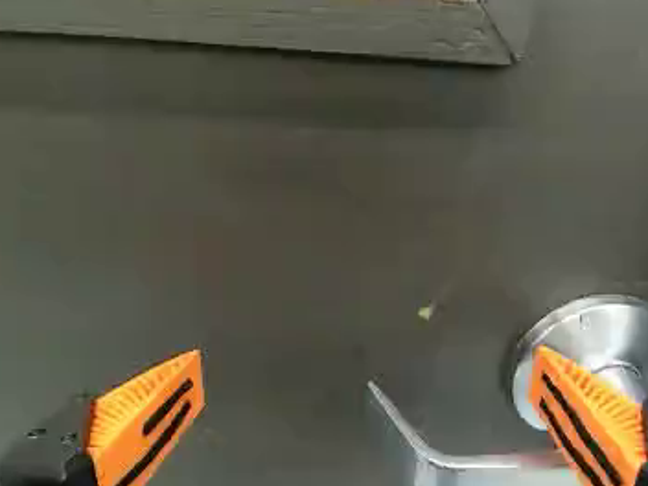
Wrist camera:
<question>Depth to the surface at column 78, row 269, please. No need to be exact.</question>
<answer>roughly 20 centimeters</answer>
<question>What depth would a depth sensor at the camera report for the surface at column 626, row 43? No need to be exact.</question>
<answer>roughly 17 centimeters</answer>
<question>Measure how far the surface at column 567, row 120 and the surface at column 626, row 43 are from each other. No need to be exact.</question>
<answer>roughly 3 centimeters</answer>
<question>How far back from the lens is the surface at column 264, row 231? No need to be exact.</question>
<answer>roughly 19 centimeters</answer>
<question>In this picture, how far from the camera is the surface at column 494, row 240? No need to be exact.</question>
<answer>roughly 20 centimeters</answer>
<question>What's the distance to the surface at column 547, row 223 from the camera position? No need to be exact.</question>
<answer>roughly 19 centimeters</answer>
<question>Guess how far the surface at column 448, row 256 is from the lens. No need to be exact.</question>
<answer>roughly 20 centimeters</answer>
